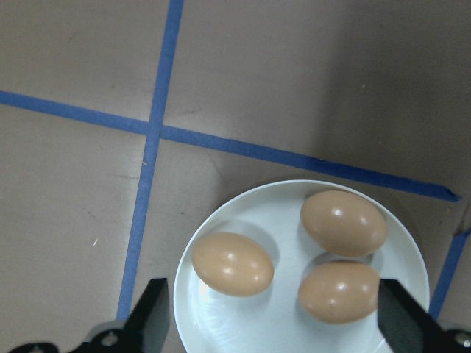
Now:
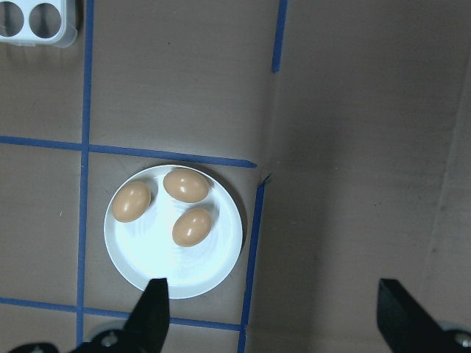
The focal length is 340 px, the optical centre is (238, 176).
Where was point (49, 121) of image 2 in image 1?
[95, 75]
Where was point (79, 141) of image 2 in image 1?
[146, 118]
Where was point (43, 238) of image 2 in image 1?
[57, 280]
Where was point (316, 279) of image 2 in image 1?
out of view
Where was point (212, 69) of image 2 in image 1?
[415, 12]
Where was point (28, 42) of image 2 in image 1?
out of view
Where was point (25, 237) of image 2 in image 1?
[26, 273]
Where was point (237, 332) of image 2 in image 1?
out of view
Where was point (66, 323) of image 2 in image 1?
out of view
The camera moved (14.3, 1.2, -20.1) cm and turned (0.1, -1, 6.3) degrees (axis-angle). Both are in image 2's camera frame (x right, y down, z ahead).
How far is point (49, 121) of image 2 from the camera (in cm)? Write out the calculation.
Match in image 1: (95, 75)
Lens distortion: small
With the camera's turn undone = (95, 75) rotated by (-0.1, 1, -6.3) degrees = (92, 92)
Shift in x = 92 - 49 = 43 px
Pixels from centre = 92 - 238 = -146 px
Depth = (focal length * move right - pixels from centre * move ahead) / shift = (340 * 14.3 - (-146) * (-20.1)) / 43 = (4862 - 2934.6) / 43 = 1927.4 / 43 = 44.8 cm
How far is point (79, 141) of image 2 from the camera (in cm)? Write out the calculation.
Match in image 1: (146, 118)
Lens distortion: small
With the camera's turn undone = (146, 118) rotated by (-0.1, 1, -6.3) degrees = (147, 129)
Shift in x = 147 - 79 = 68 px
Pixels from centre = 147 - 238 = -91 px
Depth = (focal length * move right - pixels from centre * move ahead) / shift = (340 * 14.3 - (-91) * (-20.1)) / 68 = (4862 - 1829.1) / 68 = 3032.9 / 68 = 44.6 cm
